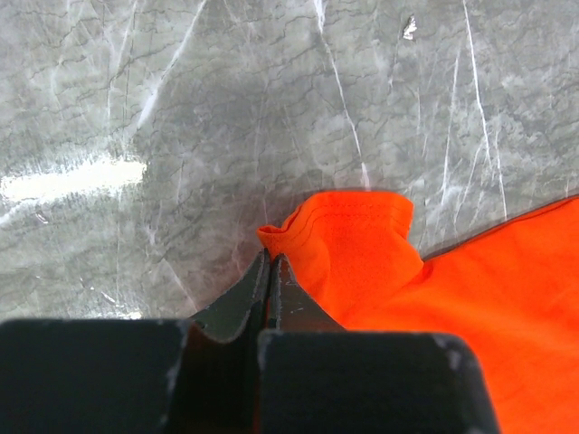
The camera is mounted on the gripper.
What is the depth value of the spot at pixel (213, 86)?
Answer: Roughly 0.185 metres from the viewpoint.
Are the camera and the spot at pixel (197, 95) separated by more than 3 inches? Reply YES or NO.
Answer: YES
